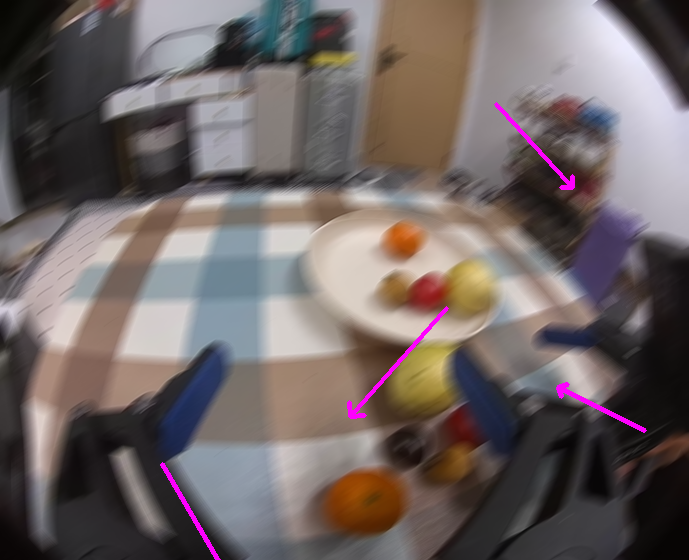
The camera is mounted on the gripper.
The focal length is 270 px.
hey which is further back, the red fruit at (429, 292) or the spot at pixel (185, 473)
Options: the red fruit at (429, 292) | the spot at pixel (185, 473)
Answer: the red fruit at (429, 292)
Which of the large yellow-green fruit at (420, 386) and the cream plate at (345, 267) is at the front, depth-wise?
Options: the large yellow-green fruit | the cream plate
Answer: the large yellow-green fruit
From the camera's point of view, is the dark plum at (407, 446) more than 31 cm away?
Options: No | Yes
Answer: No
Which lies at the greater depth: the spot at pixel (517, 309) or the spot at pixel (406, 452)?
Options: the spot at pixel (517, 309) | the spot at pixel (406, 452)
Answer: the spot at pixel (517, 309)
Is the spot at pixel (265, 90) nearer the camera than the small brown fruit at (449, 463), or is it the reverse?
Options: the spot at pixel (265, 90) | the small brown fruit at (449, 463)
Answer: the small brown fruit at (449, 463)
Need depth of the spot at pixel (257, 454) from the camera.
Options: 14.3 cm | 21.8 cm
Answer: 14.3 cm
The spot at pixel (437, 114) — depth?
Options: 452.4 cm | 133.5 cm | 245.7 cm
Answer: 245.7 cm
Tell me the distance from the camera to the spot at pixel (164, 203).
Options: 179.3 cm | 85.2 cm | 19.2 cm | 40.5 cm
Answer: 40.5 cm
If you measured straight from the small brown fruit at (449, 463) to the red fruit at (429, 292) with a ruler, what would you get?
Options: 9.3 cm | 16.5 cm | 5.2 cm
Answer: 16.5 cm
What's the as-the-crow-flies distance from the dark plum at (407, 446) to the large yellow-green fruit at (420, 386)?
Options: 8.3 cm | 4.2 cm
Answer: 4.2 cm
